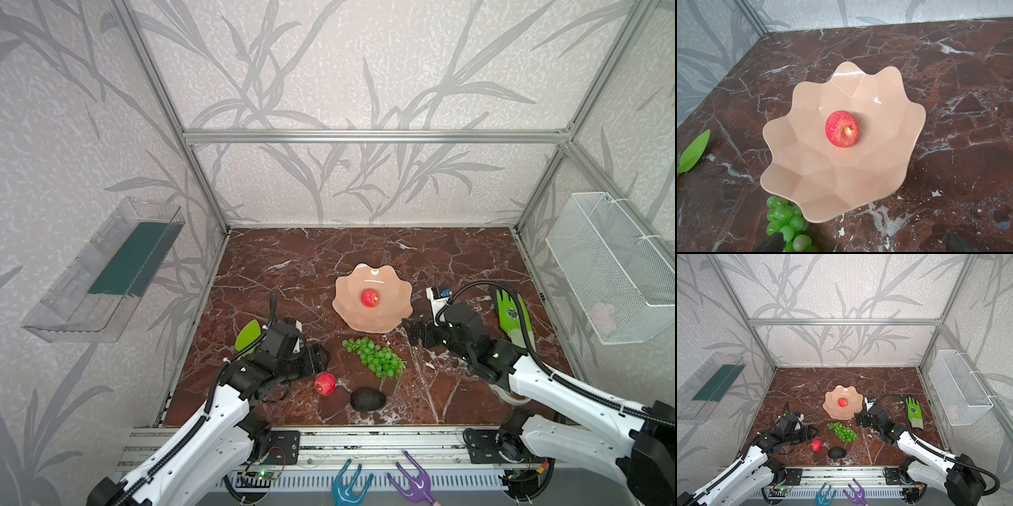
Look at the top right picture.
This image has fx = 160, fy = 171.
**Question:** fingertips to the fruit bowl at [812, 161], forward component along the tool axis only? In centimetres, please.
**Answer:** 18.2 centimetres more.

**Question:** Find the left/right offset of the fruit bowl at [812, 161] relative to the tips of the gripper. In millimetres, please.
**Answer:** About 84 millimetres to the left.

